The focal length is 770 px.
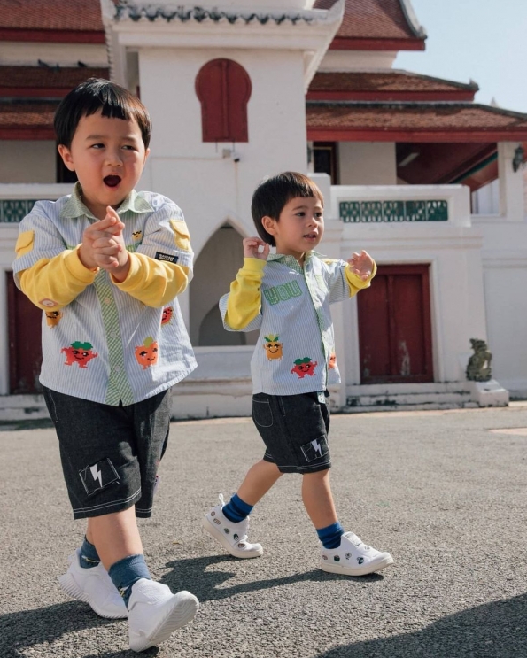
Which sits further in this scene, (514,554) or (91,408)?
(514,554)

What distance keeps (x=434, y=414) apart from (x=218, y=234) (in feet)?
18.5

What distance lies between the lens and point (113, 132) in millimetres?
2078

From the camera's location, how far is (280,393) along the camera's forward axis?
274 centimetres

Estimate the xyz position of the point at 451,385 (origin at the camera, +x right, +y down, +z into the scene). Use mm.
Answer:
(2781, 840, 11424)

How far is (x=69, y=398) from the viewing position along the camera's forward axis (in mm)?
2068

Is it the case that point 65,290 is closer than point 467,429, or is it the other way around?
point 65,290

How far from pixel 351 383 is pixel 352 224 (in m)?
2.41

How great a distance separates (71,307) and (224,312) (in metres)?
0.83

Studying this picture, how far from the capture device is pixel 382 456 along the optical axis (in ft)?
18.4

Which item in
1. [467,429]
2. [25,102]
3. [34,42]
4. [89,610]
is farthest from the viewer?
[34,42]

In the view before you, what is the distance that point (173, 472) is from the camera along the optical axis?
516 cm

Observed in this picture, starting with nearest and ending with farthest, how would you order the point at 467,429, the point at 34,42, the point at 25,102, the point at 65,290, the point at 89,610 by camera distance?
the point at 65,290 → the point at 89,610 → the point at 467,429 → the point at 25,102 → the point at 34,42

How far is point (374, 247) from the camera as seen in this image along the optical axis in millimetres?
11633

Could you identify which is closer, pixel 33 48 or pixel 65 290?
pixel 65 290

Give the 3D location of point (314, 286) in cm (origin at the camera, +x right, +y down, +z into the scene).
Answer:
(19, -16, 293)

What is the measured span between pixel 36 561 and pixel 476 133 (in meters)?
11.5

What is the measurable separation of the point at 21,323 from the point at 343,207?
5.10 m

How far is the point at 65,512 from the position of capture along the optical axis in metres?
3.87

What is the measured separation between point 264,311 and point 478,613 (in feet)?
4.16

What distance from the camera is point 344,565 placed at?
8.56ft

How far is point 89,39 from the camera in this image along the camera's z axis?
15.1m

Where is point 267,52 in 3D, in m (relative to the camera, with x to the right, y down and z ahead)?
(0.06, -3.98, 11.11)
